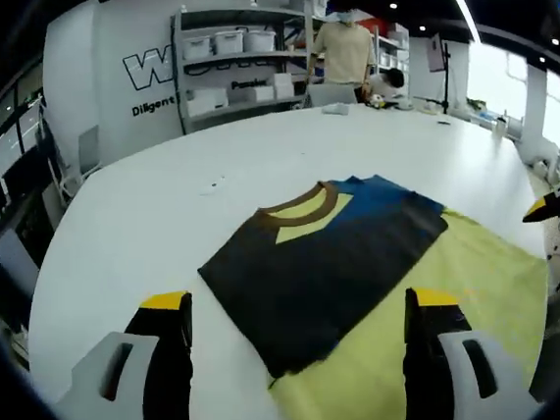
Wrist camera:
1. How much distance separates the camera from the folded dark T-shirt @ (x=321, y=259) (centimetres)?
21.8
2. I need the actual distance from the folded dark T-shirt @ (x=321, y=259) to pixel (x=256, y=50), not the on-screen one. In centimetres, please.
222.3
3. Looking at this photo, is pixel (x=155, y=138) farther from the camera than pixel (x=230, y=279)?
yes
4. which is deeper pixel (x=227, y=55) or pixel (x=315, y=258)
pixel (x=227, y=55)
